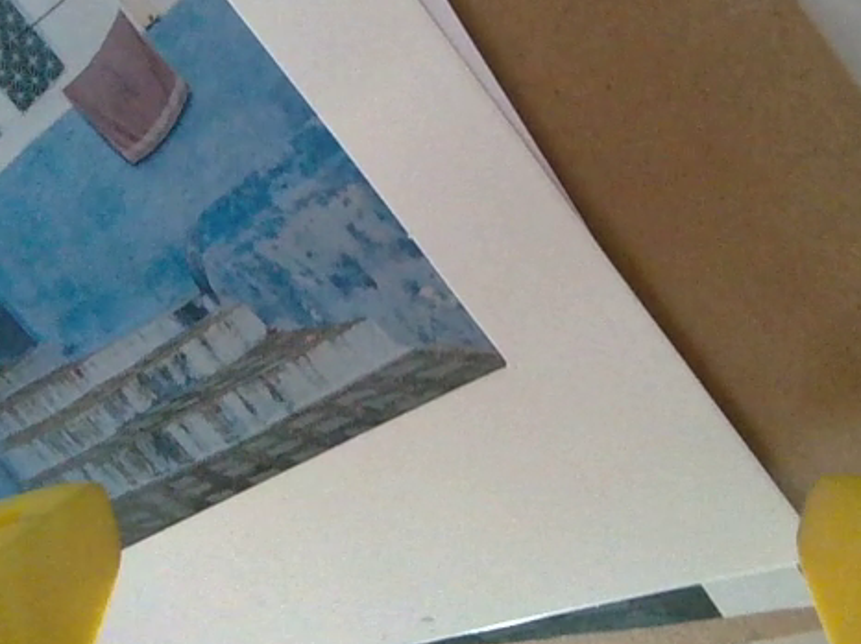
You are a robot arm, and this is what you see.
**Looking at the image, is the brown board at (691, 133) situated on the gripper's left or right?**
right

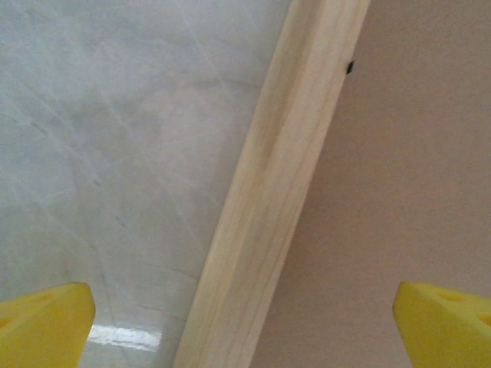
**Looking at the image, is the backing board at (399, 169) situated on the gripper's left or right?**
right

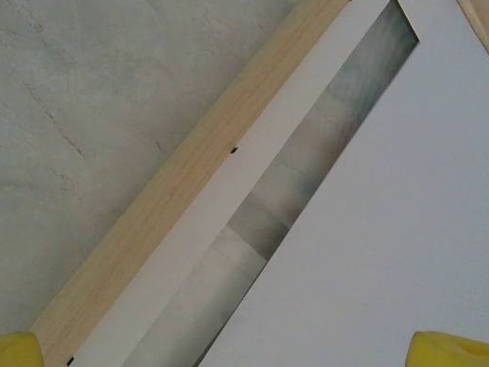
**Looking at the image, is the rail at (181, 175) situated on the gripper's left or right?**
left

